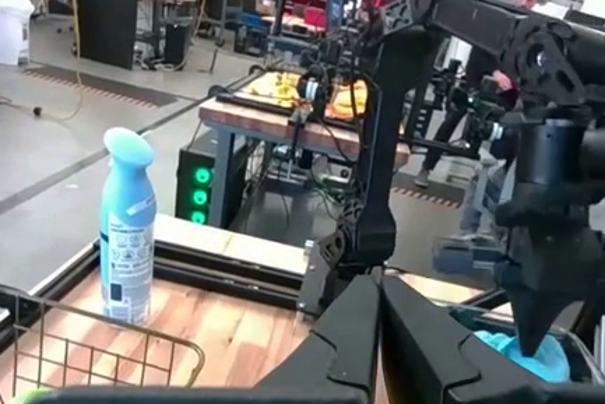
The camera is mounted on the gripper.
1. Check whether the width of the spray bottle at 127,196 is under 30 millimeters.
no
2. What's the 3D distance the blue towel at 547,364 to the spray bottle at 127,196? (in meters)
Roughly 0.469 meters in a straight line.
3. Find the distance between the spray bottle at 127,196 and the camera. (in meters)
That's 0.498 meters.
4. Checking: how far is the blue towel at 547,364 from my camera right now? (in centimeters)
Roughly 43.5 centimeters from the viewpoint.
